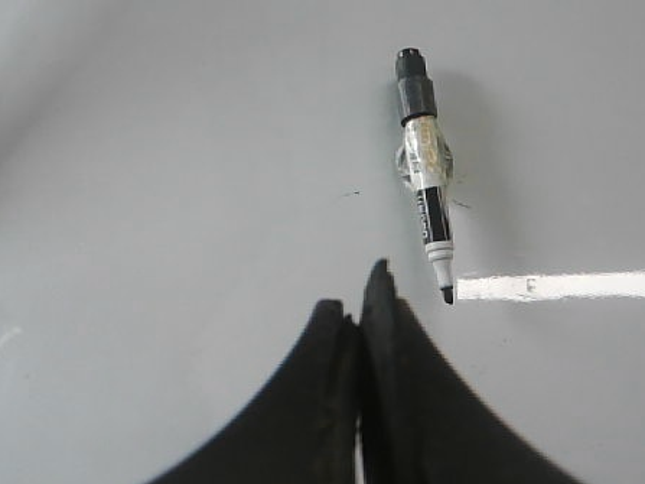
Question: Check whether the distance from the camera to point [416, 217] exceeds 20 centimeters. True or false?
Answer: true

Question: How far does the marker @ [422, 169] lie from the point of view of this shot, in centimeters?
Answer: approximately 35.5 centimeters

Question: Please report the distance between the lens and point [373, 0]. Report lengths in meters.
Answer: approximately 0.396 meters

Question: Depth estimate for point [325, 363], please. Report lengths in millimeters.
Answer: approximately 100 millimeters

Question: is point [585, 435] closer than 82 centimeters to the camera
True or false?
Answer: true

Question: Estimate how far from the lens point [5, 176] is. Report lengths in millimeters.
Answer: approximately 407 millimeters

